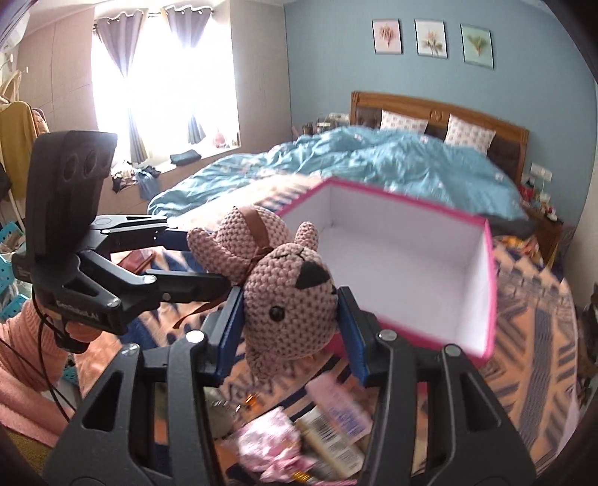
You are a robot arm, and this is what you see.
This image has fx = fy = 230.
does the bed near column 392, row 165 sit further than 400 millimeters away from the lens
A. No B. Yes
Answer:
B
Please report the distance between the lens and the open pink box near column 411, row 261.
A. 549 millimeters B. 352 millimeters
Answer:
B
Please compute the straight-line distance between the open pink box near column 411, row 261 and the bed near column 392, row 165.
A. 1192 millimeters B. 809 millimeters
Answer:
B
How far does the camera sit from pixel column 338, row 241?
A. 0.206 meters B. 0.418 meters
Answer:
B
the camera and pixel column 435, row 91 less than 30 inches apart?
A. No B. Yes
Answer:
A
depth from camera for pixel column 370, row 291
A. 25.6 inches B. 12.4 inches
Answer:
B
